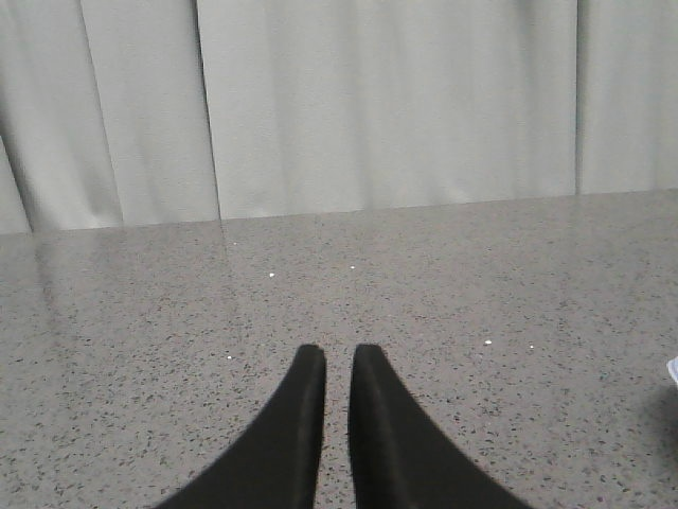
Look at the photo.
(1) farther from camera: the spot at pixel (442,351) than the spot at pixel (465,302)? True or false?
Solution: False.
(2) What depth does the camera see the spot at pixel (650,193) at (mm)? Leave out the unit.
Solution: 614
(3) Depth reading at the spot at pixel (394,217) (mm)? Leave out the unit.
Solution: 594
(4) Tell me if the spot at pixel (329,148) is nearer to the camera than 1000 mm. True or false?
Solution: True.
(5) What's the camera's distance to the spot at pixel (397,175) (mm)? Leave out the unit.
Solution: 648
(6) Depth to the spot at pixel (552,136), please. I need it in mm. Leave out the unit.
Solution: 619
